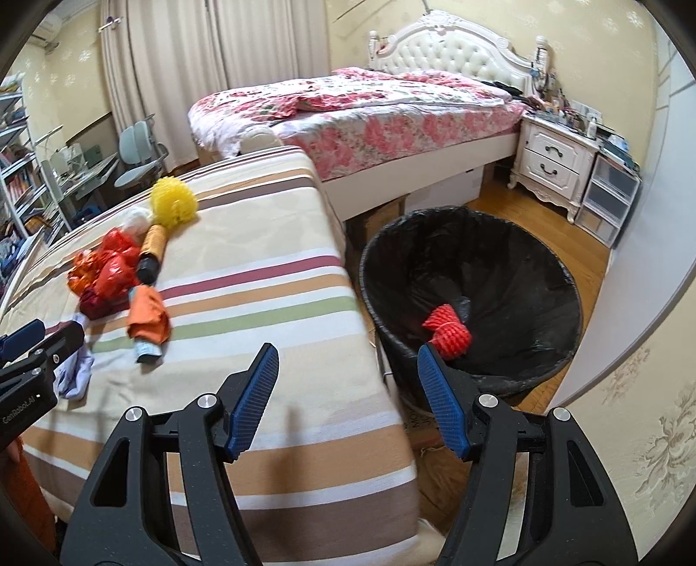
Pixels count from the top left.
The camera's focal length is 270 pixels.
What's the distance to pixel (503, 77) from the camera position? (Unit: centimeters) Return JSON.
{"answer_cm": 132.4}

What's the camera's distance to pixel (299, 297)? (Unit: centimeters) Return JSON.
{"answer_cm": 17.6}

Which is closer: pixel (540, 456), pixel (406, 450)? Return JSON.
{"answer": "pixel (540, 456)"}

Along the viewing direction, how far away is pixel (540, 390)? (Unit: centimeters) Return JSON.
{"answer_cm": 65.4}

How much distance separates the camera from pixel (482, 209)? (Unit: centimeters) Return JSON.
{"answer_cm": 135.6}

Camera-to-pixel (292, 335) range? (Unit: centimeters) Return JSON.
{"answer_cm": 15.6}

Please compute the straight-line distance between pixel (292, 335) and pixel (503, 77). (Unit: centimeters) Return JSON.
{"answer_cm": 228.5}

